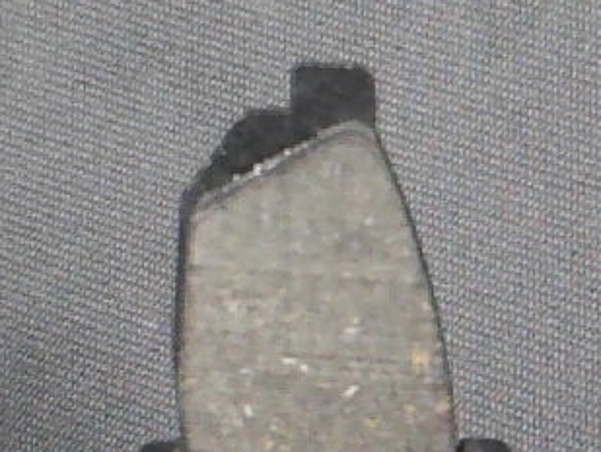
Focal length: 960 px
Question: Determine the additional camera distance of the surface at (600,65) over the surface at (438,396). [meters]
Answer: ~0.141m

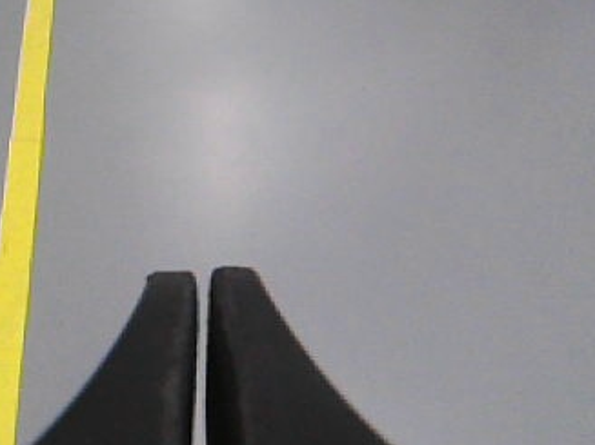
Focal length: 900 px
Question: Determine the additional camera distance of the surface at (359,82) over the surface at (544,396). [meters]
Answer: ~0.428m

